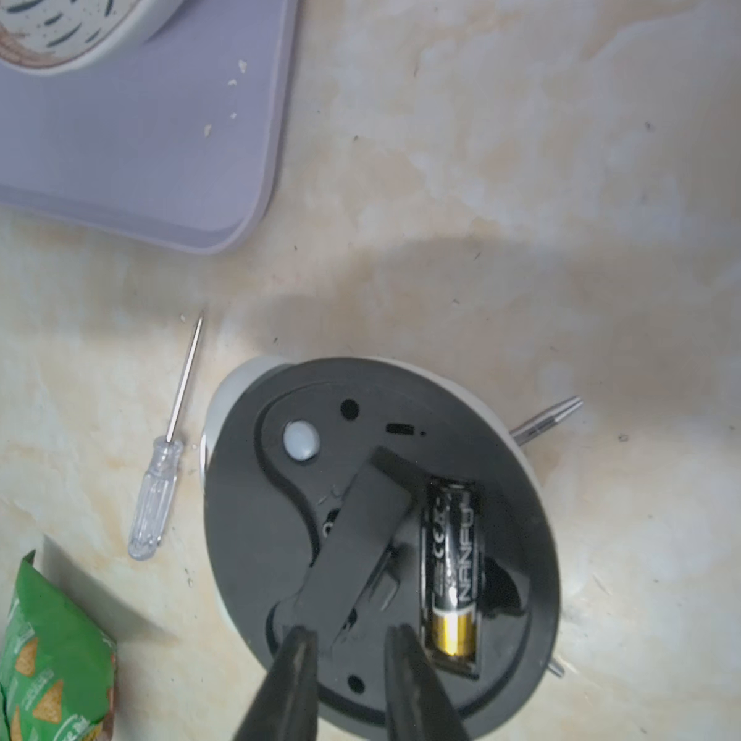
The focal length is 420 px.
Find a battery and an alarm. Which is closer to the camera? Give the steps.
Battery: pixel (453, 565), depth ≈ 11.3 cm
Alarm: pixel (250, 546), depth ≈ 14.0 cm
Compare the depths: 11.3 < 14.0
Closer to the camera: battery
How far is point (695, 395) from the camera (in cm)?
12.7
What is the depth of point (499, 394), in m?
0.153
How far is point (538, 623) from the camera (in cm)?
10.4
